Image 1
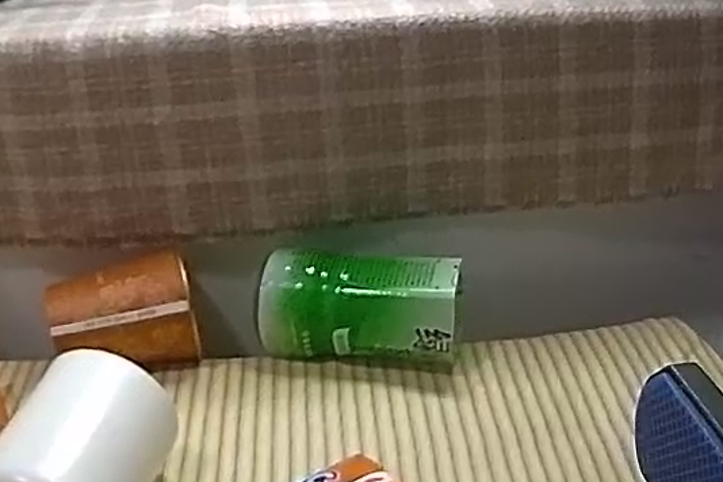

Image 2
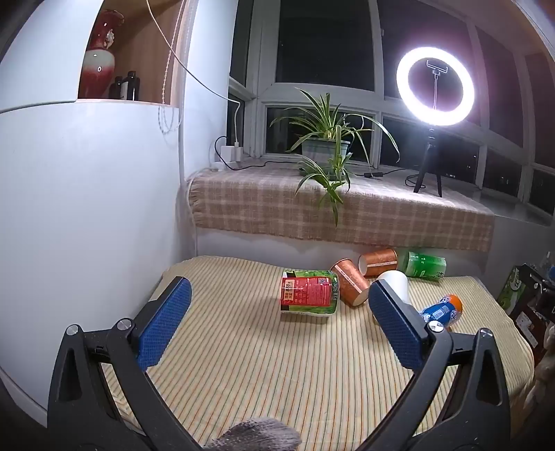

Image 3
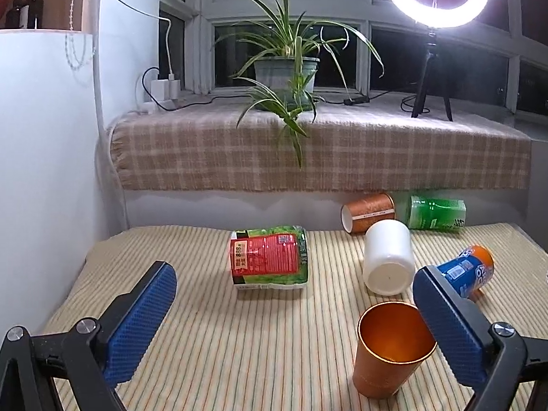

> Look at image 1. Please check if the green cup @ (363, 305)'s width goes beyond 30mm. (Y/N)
Y
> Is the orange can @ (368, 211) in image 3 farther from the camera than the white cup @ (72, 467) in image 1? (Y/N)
Y
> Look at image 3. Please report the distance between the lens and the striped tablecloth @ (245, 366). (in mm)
256
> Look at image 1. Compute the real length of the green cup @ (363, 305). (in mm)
114
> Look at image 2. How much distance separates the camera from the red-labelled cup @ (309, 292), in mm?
327
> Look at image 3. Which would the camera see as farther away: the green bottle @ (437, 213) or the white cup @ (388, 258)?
green bottle
